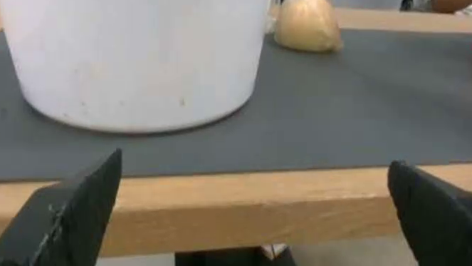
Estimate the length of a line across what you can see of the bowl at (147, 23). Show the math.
Physical span ≈ 18.1 cm
Edge pixels: (2, 23), (265, 23)
Span in the image = 265 - 2 = 263 px
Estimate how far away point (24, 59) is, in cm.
22.4
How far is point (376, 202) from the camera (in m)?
0.22
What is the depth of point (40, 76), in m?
0.22
